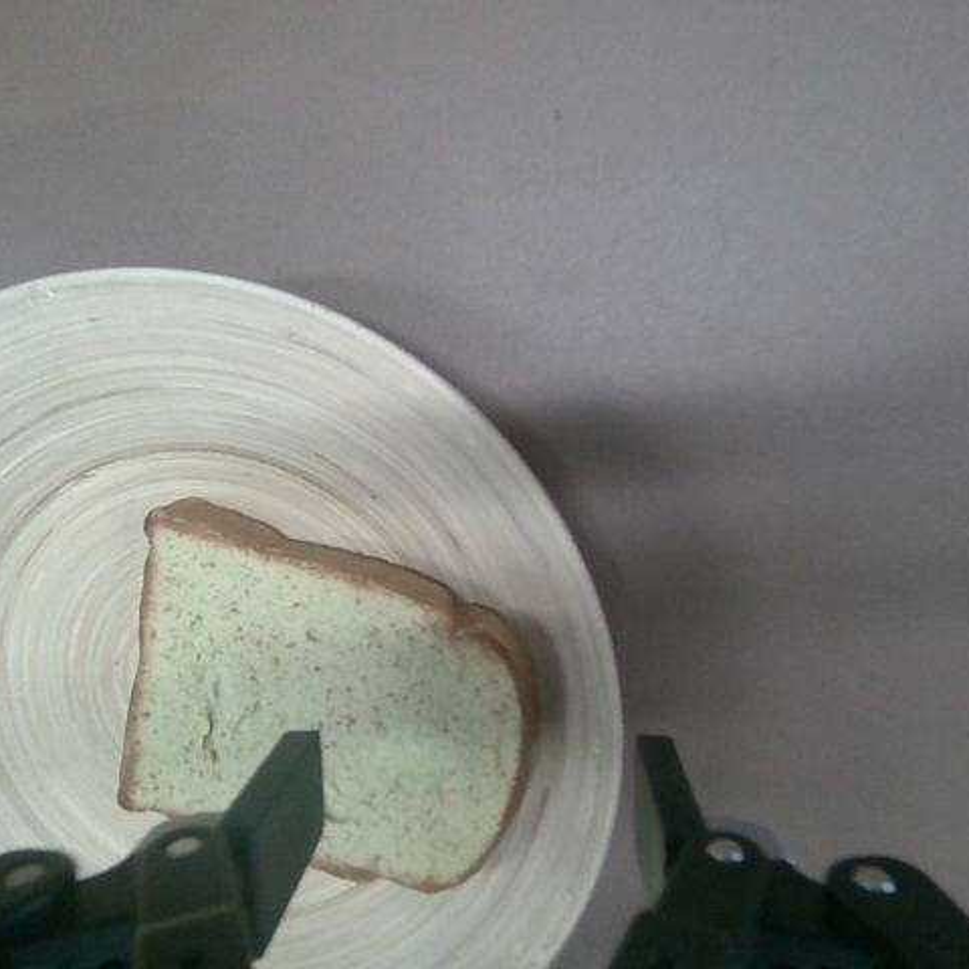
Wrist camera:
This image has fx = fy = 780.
Q1. from the fingertips, is the wooden plate at [7, 505] under 0.4 m away
(Y/N)
A1. Y

Q2. Sideways, where's the bread at [309, 689] compared to the fingertips?
A2. Left: 0.064 m

